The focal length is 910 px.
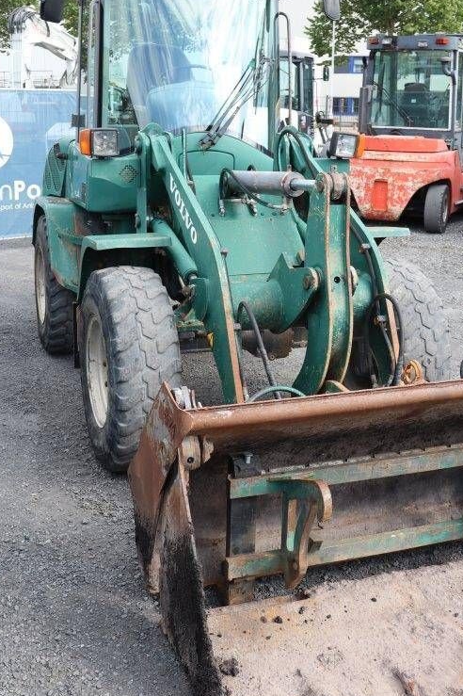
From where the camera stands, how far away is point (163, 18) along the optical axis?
5215 millimetres

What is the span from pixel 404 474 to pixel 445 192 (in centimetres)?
1011

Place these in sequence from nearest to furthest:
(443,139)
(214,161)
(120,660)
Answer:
(120,660), (214,161), (443,139)

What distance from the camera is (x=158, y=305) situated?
443cm

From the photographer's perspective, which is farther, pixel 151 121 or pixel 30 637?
pixel 151 121

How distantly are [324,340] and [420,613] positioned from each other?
1.28 metres

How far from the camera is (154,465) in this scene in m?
3.13

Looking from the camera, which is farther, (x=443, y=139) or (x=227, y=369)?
(x=443, y=139)

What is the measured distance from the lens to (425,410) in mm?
3334

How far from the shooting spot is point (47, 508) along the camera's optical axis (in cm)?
433

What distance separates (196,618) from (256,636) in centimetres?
35

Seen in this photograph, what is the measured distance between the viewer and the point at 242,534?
3.44m

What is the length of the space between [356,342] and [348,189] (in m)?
0.89

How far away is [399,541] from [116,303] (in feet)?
5.84

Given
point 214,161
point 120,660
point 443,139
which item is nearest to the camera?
point 120,660

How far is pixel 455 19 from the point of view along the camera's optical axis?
30.8 meters

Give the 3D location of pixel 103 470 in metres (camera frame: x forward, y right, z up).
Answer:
(4.72, -0.67, -0.64)

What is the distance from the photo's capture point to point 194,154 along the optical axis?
5072 mm

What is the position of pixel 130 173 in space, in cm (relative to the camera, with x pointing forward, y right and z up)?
(524, -58, 100)

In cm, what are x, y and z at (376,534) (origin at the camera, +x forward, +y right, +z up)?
(351, 56, -72)

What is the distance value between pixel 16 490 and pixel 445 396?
7.59ft

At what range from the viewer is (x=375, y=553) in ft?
11.4

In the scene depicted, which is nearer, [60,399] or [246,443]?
[246,443]
